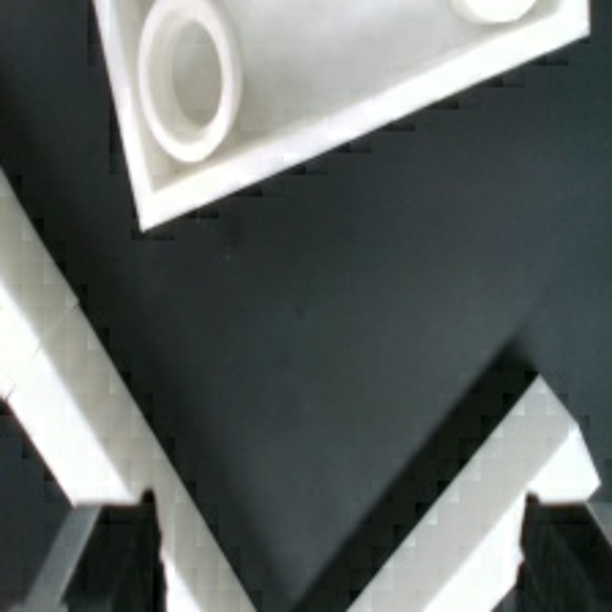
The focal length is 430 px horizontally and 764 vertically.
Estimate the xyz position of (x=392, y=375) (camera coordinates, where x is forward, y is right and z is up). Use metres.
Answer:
(0.199, 0.038, -0.019)

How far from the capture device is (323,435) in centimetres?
20.4

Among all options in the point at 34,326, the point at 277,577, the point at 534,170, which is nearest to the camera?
the point at 34,326

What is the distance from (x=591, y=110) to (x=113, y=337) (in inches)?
8.43

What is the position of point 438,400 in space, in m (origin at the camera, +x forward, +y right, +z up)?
(0.202, 0.060, -0.026)

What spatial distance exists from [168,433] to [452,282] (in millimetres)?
136

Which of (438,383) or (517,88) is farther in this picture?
(438,383)

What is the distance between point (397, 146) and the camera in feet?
0.599

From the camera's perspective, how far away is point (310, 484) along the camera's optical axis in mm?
208

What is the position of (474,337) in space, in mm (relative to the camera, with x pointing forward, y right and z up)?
(197, 74, -9)

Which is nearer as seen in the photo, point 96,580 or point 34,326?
point 96,580

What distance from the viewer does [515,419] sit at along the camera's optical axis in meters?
0.196

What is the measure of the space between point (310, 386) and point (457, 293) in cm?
7.1

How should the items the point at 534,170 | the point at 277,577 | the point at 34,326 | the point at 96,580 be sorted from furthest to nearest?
1. the point at 277,577
2. the point at 534,170
3. the point at 34,326
4. the point at 96,580

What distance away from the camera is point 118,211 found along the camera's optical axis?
18.4 centimetres

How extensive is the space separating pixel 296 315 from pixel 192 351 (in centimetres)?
4.8

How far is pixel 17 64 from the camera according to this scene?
6.85 inches

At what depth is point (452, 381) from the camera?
0.200 meters

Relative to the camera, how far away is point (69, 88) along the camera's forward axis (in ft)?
0.578

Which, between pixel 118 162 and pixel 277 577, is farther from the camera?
pixel 277 577

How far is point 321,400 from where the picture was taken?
0.201 m

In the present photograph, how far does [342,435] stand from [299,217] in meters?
0.062

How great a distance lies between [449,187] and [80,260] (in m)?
0.160
